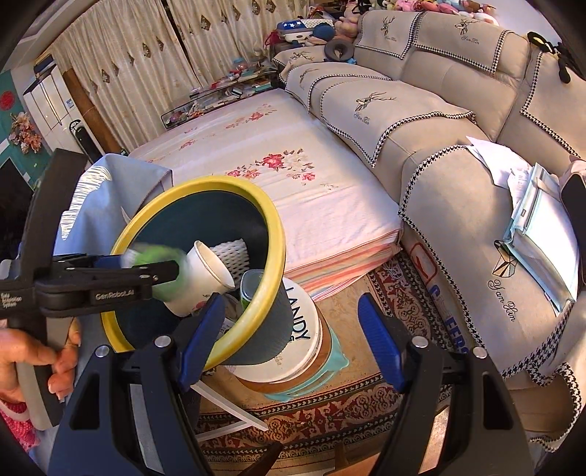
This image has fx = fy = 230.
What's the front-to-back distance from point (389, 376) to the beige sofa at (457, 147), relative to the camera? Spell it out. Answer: sixteen inches
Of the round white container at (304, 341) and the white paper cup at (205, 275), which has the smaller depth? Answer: the white paper cup
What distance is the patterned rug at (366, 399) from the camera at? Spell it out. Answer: twenty-two inches
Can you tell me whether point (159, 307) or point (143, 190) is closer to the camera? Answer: point (159, 307)
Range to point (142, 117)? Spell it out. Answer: seventy-three inches
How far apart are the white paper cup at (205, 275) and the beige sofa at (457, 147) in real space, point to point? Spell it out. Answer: twenty-eight inches
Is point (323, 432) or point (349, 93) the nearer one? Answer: point (323, 432)
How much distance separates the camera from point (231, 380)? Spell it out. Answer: twenty-seven inches
